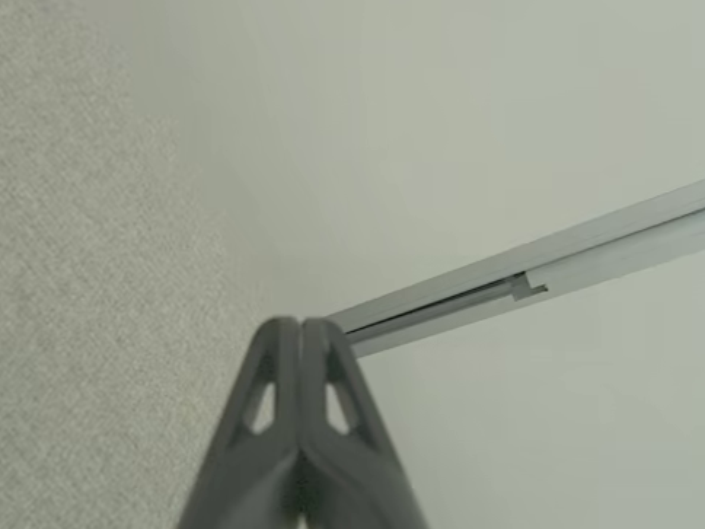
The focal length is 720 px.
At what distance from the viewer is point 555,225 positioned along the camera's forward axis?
0.718 metres

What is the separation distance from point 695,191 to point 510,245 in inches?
6.91

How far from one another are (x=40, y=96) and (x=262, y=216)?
46.5 centimetres

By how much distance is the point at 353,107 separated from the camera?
2.270 ft

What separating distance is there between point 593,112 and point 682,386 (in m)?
0.316

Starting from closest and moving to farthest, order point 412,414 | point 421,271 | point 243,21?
point 243,21 → point 421,271 → point 412,414

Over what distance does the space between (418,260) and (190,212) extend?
41.0 centimetres

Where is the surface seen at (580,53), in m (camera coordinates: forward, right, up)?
(0.651, 0.201, 0.186)

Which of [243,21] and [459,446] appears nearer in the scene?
[243,21]

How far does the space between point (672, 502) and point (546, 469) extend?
0.485ft

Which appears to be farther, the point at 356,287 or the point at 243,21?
the point at 356,287

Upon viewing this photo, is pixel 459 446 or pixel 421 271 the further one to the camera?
pixel 459 446

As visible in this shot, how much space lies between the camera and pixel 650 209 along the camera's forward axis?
2.299 ft

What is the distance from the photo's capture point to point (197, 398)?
0.961 feet

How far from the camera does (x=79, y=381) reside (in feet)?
0.764

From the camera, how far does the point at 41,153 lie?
265mm

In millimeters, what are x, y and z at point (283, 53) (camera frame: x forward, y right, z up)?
(678, -65, 198)

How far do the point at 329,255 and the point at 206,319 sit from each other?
1.409 ft

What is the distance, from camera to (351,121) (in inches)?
27.42

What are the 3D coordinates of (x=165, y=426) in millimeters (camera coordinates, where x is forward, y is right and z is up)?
(266, -71, -61)

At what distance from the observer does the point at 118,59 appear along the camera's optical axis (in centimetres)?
36.5

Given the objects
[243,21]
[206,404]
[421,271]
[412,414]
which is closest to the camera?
[206,404]

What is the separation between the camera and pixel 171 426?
0.884 ft
